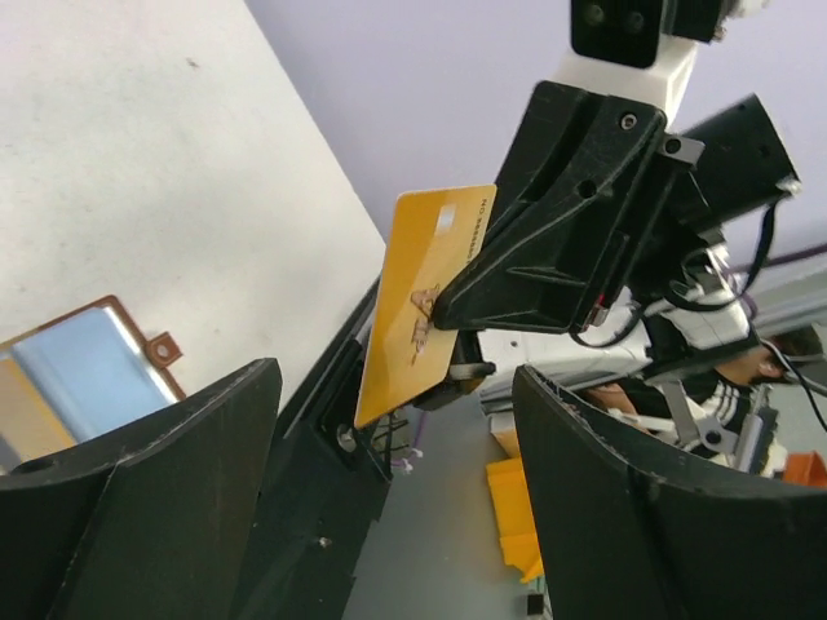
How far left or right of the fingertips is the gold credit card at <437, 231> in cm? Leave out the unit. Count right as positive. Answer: 1.3
